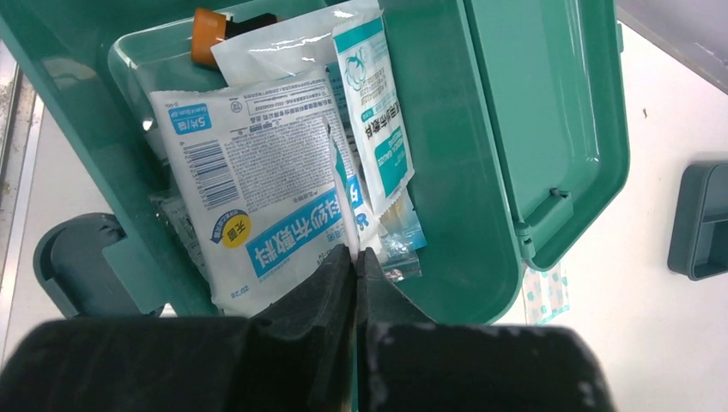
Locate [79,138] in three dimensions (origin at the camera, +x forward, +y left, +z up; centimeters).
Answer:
(10.8, 8.5, 2.1)

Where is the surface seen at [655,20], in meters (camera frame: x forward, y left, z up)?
(0.387, -0.301, 0.200)

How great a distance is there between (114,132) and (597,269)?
1.586 ft

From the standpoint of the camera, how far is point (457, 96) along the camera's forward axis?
18.1 cm

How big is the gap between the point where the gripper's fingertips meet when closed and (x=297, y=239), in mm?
47

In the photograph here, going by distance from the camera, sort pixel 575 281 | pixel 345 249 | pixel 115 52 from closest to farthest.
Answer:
pixel 345 249 → pixel 115 52 → pixel 575 281

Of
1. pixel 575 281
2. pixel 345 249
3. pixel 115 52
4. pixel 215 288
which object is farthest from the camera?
pixel 575 281

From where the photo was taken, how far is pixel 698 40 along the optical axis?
406 mm

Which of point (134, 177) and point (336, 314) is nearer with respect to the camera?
point (336, 314)

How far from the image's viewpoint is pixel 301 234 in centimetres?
18.6

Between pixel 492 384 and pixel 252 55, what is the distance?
0.636ft

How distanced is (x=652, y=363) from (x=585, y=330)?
18.7 centimetres

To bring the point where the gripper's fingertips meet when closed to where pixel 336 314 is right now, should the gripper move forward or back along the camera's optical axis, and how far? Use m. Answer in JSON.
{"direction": "back", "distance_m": 0.066}

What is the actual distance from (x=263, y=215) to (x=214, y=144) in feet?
0.13

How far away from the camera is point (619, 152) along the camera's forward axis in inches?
11.20

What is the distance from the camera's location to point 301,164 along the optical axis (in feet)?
0.61

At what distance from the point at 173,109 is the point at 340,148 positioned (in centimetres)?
7.9

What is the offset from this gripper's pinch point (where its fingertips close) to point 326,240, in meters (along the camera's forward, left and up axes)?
(0.045, 0.017, 0.001)

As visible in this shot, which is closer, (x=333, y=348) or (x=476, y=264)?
(x=333, y=348)

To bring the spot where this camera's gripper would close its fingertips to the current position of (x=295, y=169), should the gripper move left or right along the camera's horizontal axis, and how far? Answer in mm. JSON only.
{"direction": "left", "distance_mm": 32}

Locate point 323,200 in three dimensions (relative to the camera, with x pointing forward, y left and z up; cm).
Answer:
(19.3, 2.4, 0.5)

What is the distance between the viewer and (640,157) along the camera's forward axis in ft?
1.43

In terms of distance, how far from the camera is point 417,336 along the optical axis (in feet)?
0.11

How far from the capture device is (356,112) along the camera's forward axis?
0.19m

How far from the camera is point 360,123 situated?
0.19 metres

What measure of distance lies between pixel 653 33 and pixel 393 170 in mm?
390

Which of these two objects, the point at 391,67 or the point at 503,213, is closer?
the point at 503,213
